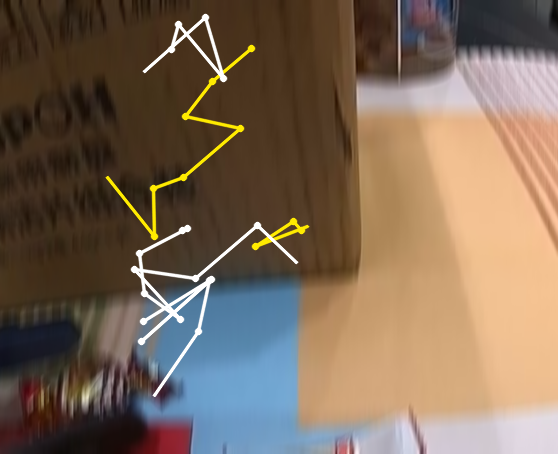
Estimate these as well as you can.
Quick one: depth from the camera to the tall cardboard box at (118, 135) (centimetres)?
12.9 cm

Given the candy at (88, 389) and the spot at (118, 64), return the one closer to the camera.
the spot at (118, 64)

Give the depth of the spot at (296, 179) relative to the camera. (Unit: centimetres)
13.9 cm

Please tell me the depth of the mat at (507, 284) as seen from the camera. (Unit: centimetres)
16.1 cm

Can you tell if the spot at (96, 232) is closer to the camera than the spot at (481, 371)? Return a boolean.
false

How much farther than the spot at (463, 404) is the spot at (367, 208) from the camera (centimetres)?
7.6 cm

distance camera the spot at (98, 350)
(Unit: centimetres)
17.3 cm

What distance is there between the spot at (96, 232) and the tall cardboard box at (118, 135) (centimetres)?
4.4 cm

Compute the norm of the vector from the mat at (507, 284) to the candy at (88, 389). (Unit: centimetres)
15.8 cm

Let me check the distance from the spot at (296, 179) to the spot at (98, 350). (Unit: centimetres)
10.5 cm

